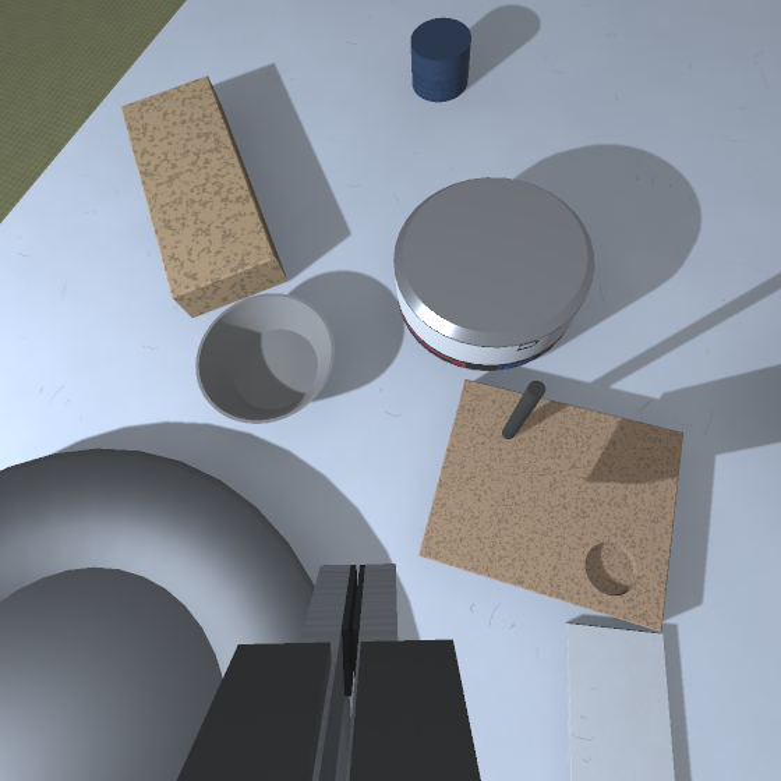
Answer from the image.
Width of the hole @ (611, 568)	0.02 m
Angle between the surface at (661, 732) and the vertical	90 deg
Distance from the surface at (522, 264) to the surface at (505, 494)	0.09 m
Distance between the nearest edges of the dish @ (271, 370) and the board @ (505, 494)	0.06 m
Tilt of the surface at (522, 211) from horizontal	0 deg
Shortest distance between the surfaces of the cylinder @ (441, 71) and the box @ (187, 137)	0.11 m
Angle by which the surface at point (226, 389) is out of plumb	34 deg
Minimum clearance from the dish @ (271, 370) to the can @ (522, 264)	0.03 m
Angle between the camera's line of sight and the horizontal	70 deg
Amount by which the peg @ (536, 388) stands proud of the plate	0.06 m
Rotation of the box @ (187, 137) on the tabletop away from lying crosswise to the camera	68 deg
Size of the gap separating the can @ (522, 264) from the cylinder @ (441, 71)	0.09 m
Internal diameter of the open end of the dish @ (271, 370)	0.06 m
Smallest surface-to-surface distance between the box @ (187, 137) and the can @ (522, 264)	0.06 m
